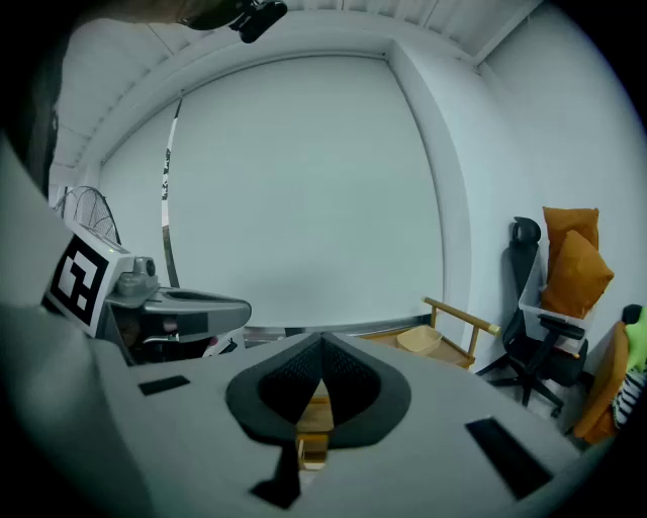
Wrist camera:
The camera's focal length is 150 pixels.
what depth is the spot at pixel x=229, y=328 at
About 13.8 cm.

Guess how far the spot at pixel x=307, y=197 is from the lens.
About 74.1 cm.

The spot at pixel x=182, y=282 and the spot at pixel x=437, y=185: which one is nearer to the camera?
The spot at pixel x=437, y=185.

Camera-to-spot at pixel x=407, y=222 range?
About 72.6 cm.

